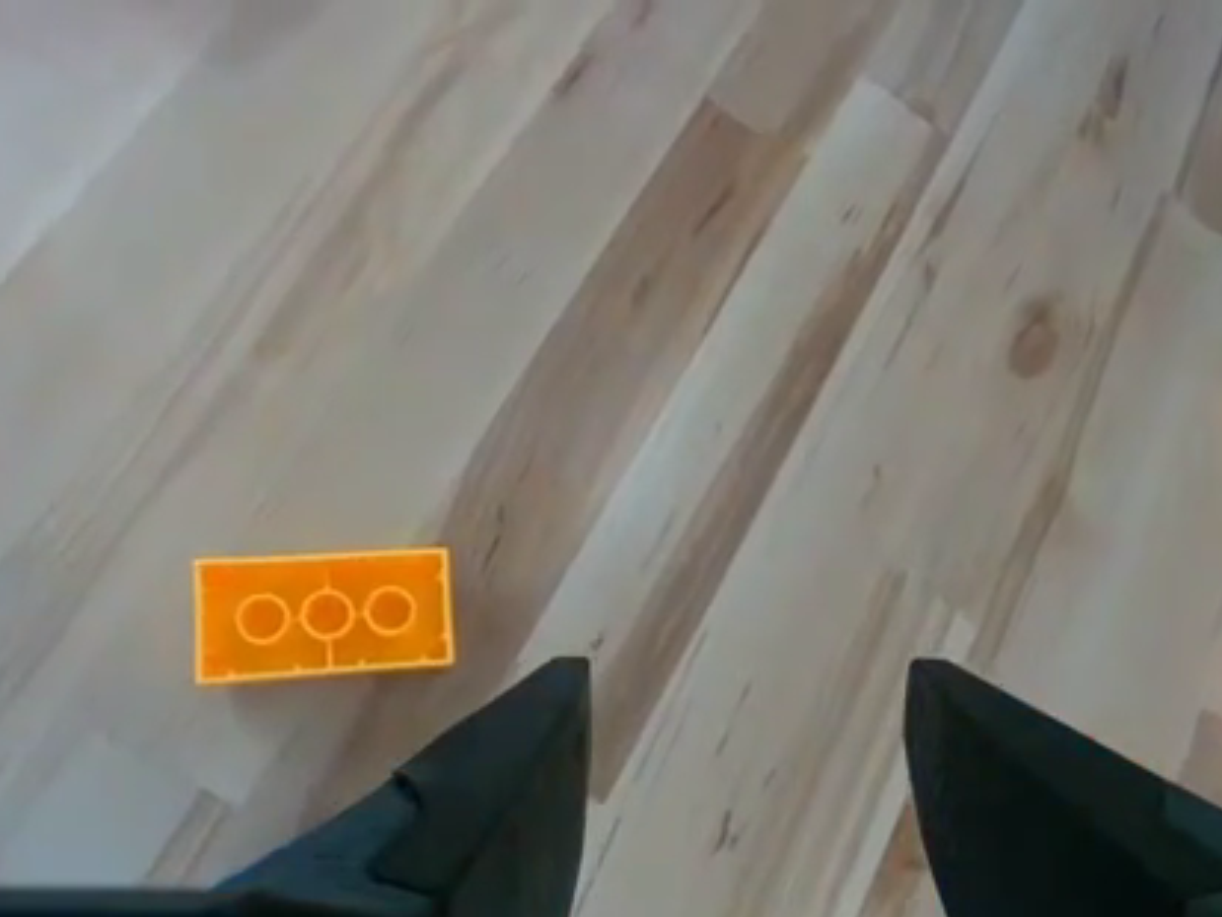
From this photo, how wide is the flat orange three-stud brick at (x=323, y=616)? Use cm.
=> approximately 3.2 cm
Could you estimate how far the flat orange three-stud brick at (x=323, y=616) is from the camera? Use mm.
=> approximately 250 mm
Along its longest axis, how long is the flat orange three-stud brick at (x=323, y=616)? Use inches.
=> approximately 2.6 in
